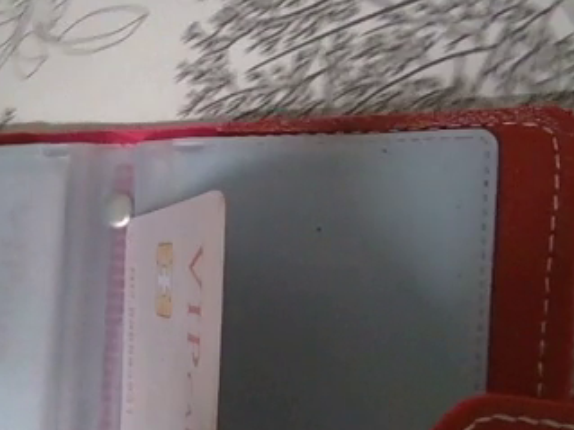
From the viewpoint of this shot, is the card seen at (x=173, y=349) under 6 cm away? Reply YES or NO. -> NO
Point (x=364, y=206) — depth in cm? Leave out the unit. -> 11.6
What depth does the camera see point (x=153, y=150) at in cm? Leave out the unit. -> 13.5
Tell me the distance from the viewpoint to point (x=324, y=162). I need it in cm. Leave out the unit. -> 11.9
